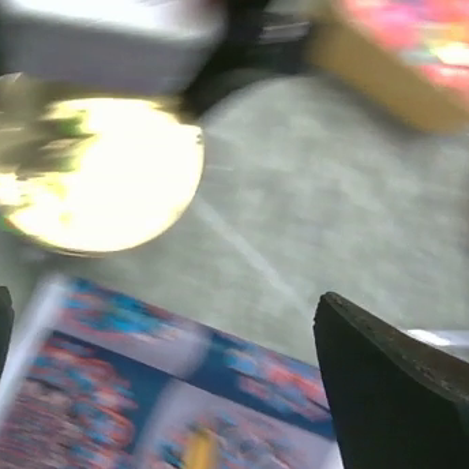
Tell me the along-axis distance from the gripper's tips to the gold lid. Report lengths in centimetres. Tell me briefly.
7 cm ahead.
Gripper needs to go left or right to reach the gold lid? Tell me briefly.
Left, no doubt.
